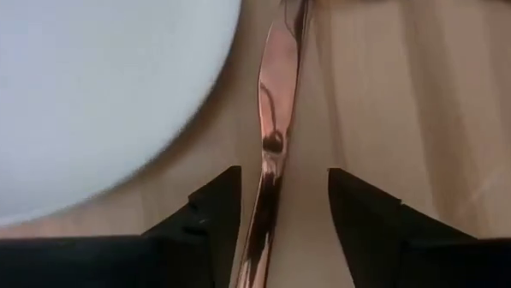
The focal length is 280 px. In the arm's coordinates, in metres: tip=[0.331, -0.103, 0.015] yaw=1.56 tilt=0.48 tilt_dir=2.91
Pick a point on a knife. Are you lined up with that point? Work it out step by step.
Knife: pixel (281, 61)
Spot straight below the gripper: (280, 182)
Error right in the image ≈ 0.000 m
Error up in the image ≈ 0.059 m
Image right, in the arm's axes = (cos(yaw), sin(yaw)) = (cos(1.56), sin(1.56)) = (0.011, 1.000)
Image up, in the arm's axes = (-sin(yaw), cos(yaw)) = (-1.000, 0.011)
Move = error right × image right + error up × image up = 0.000 × (0.011, 1.000) + 0.059 × (-1.000, 0.011) = (-0.059, 0.001) m
New position = tip + move = (0.331, -0.103) + (-0.059, 0.001) = (0.272, -0.102) m
Distance to move = √((-0.059)² + 0.001²) = 0.059 m
Lined up (within 0.02 m)? 0.059 ≥ 0.02, so no
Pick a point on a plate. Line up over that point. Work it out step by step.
Plate: pixel (108, 47)
Spot straight below the gripper: (280, 182)
Error right in the image ≈ -0.079 m
Error up in the image ≈ 0.061 m
Image right, in the arm's axes = (cos(yaw), sin(yaw)) = (cos(1.56), sin(1.56)) = (0.011, 1.000)
Image up, in the arm's axes = (-sin(yaw), cos(yaw)) = (-1.000, 0.011)
Move = error right × image right + error up × image up = -0.079 × (0.011, 1.000) + 0.061 × (-1.000, 0.011) = (-0.062, -0.078) m
New position = tip + move = (0.331, -0.103) + (-0.062, -0.078) = (0.269, -0.181) m
Distance to move = √((-0.062)² + (-0.078)²) = 0.100 m
Lined up already (within 0.02 m)? 0.100 ≥ 0.02, so no
